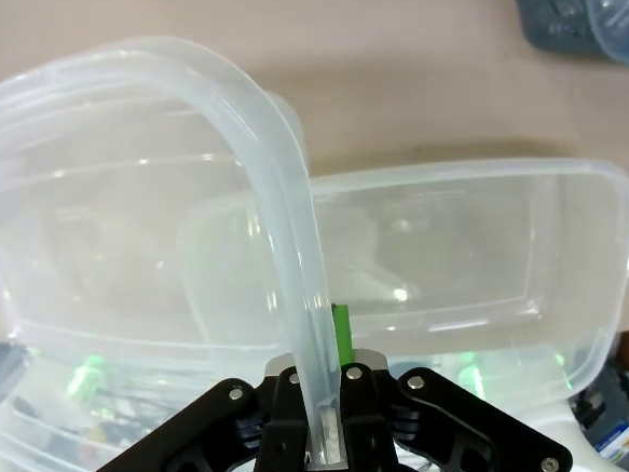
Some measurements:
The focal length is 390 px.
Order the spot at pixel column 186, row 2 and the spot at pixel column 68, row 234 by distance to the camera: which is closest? the spot at pixel column 186, row 2
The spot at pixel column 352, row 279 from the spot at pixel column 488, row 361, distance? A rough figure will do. ~18 centimeters
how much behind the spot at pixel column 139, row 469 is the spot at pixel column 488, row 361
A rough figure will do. ~30 centimeters
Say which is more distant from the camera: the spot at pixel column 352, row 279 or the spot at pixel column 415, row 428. the spot at pixel column 352, row 279
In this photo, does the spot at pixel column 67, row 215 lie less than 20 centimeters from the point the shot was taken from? no
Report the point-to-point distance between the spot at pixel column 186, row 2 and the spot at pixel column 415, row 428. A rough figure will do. ~33 centimeters
